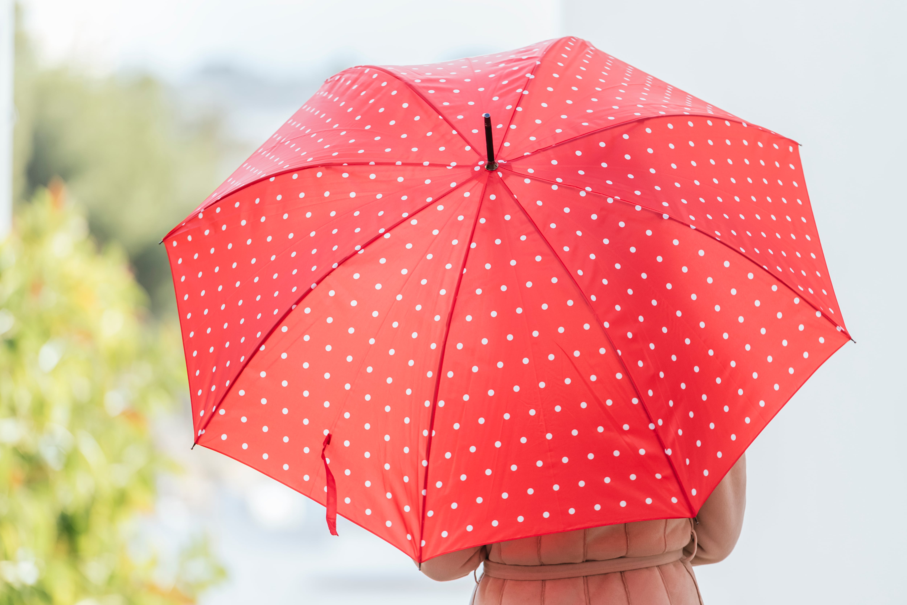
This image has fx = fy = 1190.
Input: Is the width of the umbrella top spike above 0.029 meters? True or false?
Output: False
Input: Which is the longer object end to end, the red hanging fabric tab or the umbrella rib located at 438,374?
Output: umbrella rib
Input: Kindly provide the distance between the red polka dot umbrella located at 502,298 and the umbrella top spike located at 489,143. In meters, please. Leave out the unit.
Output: 0.22
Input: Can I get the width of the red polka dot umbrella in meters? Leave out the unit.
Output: 0.94
